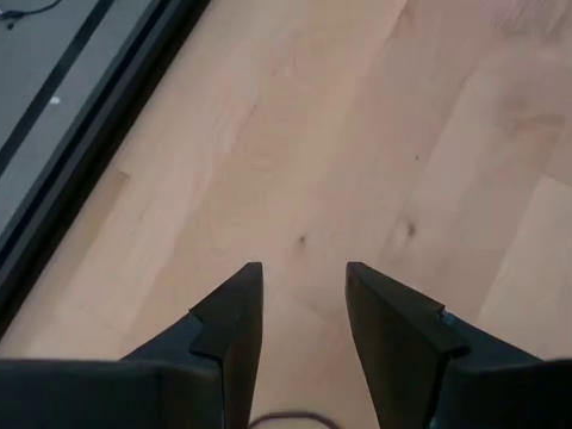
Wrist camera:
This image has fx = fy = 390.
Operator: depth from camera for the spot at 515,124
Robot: about 0.183 m
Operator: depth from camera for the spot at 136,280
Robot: about 0.200 m
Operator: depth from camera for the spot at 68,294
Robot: about 0.206 m
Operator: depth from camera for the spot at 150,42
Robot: about 0.219 m
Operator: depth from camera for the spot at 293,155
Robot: about 0.201 m
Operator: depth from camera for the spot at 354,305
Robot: about 0.102 m
